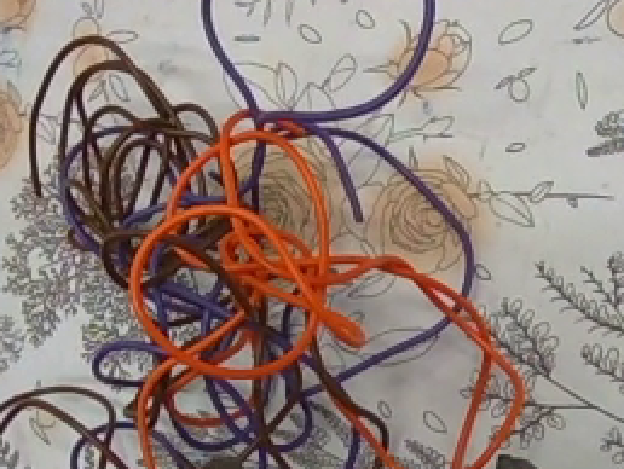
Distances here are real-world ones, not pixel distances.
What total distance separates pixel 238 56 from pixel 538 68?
8.2 centimetres

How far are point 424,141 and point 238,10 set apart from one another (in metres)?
0.07

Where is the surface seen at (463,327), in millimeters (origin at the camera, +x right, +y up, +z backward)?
(34, -21, -209)

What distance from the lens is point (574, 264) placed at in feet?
0.69

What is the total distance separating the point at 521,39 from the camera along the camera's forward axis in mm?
225

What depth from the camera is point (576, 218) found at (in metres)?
0.21

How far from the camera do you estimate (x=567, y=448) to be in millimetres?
204

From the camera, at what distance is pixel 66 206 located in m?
0.25

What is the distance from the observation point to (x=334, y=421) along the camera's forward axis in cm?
23.1

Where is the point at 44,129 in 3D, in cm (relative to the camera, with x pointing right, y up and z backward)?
(-7.8, 3.0, -29.1)

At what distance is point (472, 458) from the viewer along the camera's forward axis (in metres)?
0.21

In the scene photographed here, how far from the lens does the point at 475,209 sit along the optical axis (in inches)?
8.81

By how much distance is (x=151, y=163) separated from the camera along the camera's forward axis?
25.9cm

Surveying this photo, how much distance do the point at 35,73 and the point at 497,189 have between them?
0.15 m

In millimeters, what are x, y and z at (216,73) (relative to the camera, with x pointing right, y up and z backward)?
(-25, 42, -265)

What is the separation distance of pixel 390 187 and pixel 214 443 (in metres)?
0.08

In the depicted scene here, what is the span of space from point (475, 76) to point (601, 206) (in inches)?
1.75
